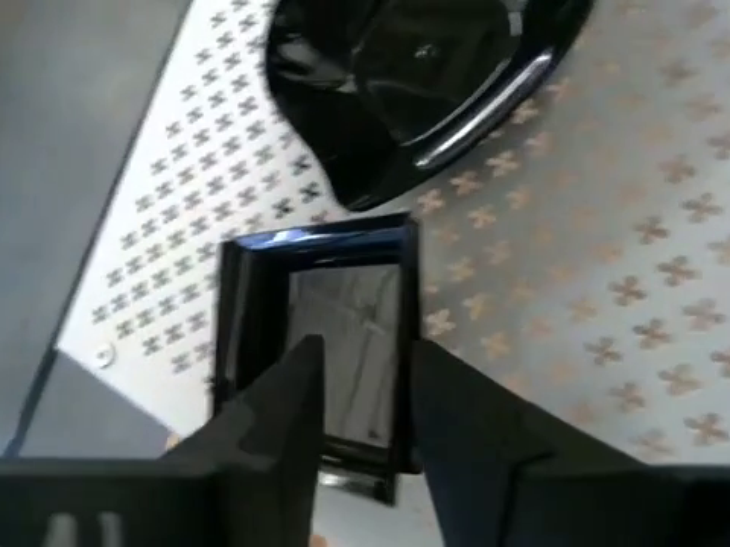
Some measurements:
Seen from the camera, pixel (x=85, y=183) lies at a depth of 175.3 centimeters.
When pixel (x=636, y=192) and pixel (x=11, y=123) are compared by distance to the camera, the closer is pixel (x=636, y=192).
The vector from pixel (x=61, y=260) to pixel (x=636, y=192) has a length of 201.9 centimeters.
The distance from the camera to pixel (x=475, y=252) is 12.5 centimeters.
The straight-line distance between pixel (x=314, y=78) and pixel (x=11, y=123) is 249.4 centimeters.
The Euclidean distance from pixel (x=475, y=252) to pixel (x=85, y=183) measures 197.3 centimeters.
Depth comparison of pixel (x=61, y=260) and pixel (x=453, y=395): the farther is pixel (x=61, y=260).
